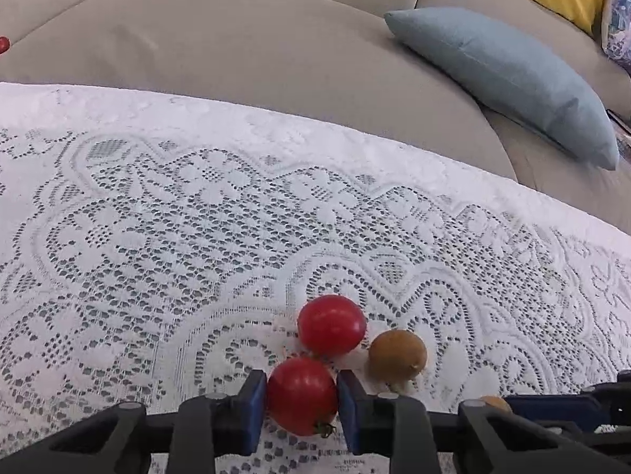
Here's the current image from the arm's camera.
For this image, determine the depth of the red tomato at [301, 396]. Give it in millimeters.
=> 141 millimeters
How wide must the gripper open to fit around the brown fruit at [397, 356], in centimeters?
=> 3 centimeters
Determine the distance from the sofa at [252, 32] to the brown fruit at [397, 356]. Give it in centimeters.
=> 46 centimeters
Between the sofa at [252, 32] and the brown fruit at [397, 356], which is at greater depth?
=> the sofa
